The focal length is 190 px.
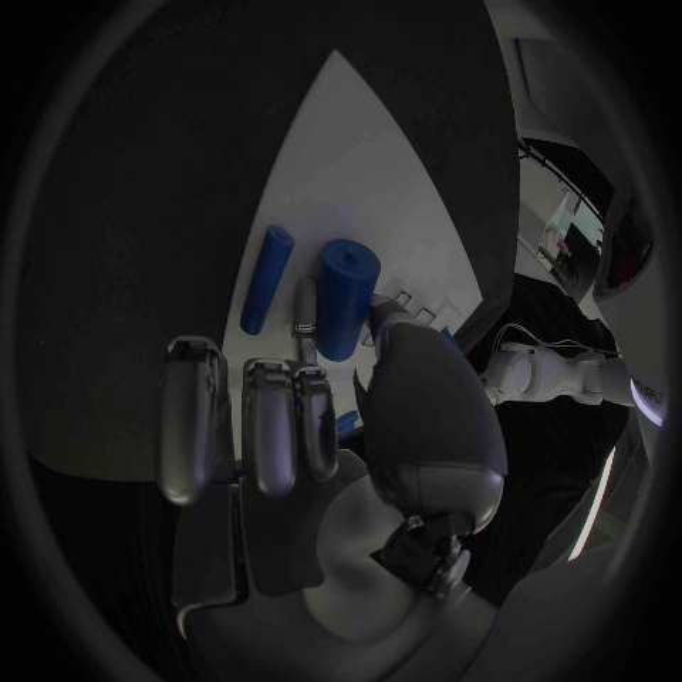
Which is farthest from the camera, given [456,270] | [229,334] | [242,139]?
[456,270]

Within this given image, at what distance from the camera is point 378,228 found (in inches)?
4.72

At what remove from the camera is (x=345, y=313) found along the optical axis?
0.117m

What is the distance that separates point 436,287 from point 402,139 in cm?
14.3

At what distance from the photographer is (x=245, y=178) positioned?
0.072 meters

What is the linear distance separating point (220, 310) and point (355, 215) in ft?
0.318

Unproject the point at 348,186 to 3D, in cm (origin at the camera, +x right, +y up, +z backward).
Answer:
(0.7, 6.9, -9.4)

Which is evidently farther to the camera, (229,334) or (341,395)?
(341,395)

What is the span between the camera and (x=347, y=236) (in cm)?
11.5

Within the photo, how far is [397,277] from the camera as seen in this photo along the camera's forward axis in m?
0.159

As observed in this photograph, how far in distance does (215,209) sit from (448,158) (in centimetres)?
15.6

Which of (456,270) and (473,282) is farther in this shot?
(473,282)

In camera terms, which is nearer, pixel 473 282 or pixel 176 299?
pixel 176 299

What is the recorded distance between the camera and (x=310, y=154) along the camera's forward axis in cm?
7.6

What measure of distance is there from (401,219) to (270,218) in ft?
0.293

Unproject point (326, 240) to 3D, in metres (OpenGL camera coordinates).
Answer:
(-0.006, 0.048, -0.110)

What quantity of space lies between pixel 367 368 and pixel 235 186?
0.703 feet

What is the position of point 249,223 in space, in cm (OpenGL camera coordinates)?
(-4.5, 4.8, -8.6)

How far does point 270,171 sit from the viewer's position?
7.5cm

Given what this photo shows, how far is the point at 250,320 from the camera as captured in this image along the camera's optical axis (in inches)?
4.04

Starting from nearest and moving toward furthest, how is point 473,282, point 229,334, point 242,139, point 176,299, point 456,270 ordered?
1. point 242,139
2. point 176,299
3. point 229,334
4. point 456,270
5. point 473,282

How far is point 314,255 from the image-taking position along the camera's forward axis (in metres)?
0.114

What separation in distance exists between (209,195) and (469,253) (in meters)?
0.250
